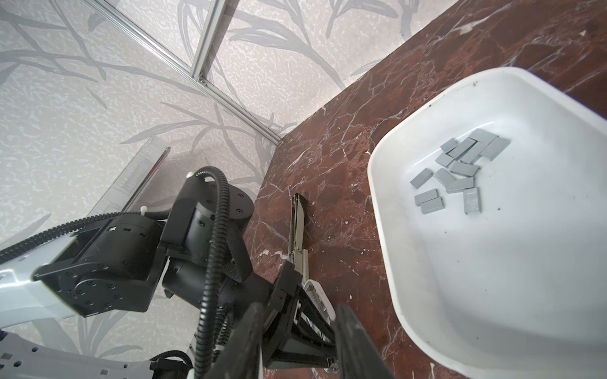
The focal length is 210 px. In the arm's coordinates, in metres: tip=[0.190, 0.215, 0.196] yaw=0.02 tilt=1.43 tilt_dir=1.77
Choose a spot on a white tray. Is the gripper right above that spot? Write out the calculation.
White tray: pixel (498, 278)
Spot straight below the gripper: (433, 362)
Error right in the picture ≈ 0.054 m
Error up in the picture ≈ 0.056 m
Picture right, in the arm's axes = (cos(yaw), sin(yaw)) = (cos(0.02), sin(0.02)) = (1.000, 0.020)
Picture up, in the arm's axes = (-sin(yaw), cos(yaw)) = (-0.020, 1.000)
Move = error right × picture right + error up × picture up = 0.054 × (1.000, 0.020) + 0.056 × (-0.020, 1.000) = (0.053, 0.057) m
Goal = tip + move = (0.190, 0.215) + (0.053, 0.057) = (0.243, 0.272) m
Length of the move = √(0.053² + 0.057²) = 0.078 m
Lined up (within 0.02 m)? 0.078 ≥ 0.02, so no
